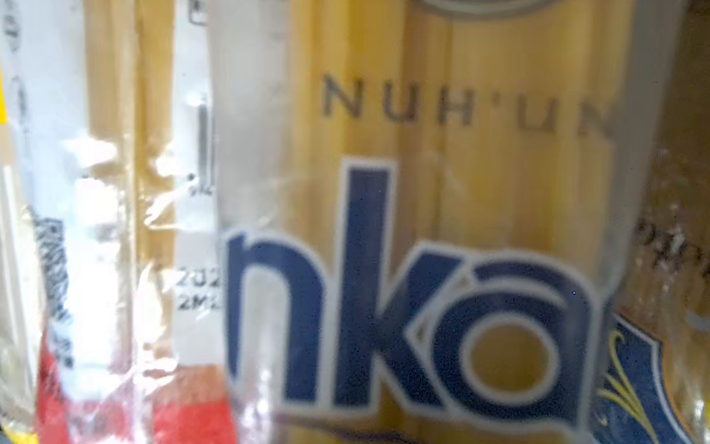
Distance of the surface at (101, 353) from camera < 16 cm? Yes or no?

yes

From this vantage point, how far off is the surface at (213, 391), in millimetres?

about 128 mm

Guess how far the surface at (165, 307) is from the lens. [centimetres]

about 11.8 cm

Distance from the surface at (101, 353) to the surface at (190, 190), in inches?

about 1.6 in

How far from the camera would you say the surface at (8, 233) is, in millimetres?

about 153 mm

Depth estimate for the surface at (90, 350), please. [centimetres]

about 12.2 cm

